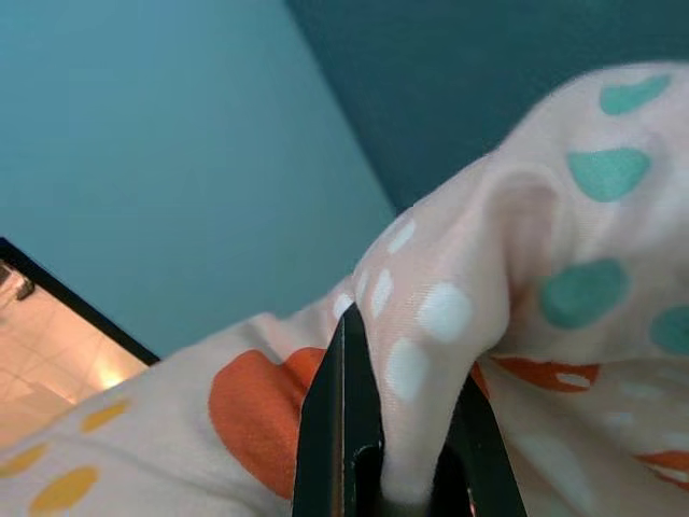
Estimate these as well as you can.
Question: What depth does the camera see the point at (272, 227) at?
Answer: Around 49.0 centimetres

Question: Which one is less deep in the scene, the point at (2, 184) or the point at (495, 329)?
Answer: The point at (495, 329)

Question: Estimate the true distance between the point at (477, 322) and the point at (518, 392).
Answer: Around 4.5 centimetres

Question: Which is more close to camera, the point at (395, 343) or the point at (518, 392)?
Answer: The point at (395, 343)

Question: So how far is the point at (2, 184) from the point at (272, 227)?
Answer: Around 26.0 centimetres

